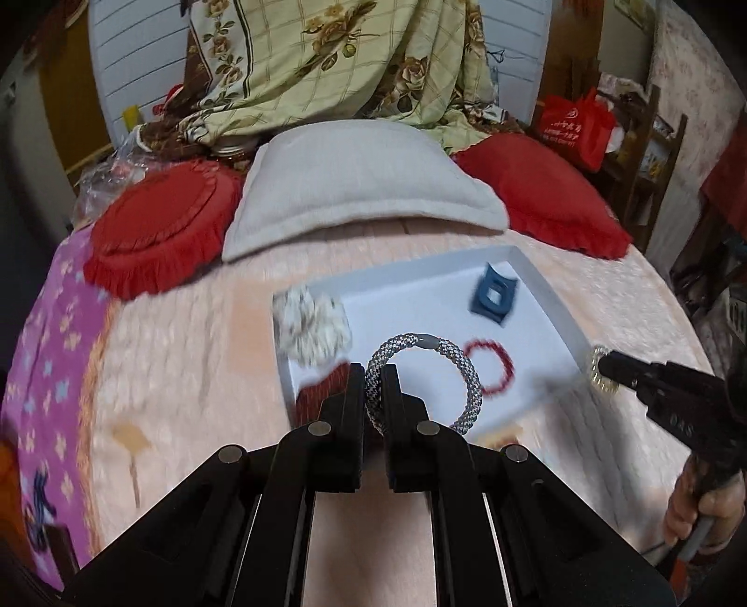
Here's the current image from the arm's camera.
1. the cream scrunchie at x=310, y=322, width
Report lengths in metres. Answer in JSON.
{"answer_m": 0.070}
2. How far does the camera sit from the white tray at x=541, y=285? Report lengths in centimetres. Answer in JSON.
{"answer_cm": 34.1}
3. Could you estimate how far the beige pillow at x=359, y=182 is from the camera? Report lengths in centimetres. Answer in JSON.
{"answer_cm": 36.1}
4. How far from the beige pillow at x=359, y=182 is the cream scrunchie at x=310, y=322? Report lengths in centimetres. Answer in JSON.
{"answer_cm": 20.4}
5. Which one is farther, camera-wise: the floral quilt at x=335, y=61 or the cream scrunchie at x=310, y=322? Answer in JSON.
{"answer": "floral quilt"}
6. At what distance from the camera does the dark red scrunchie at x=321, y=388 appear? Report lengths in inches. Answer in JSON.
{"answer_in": 9.6}
